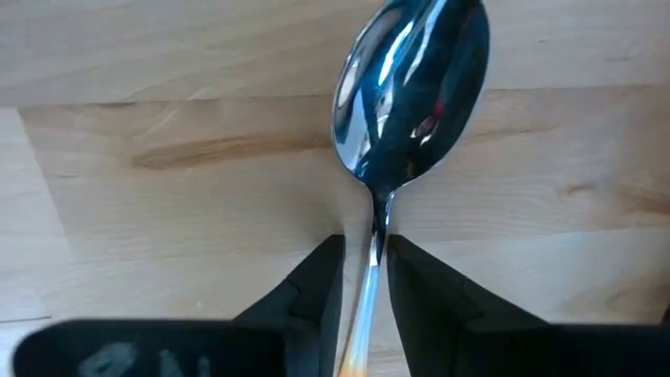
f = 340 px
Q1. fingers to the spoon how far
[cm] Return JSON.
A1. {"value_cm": 5.3}

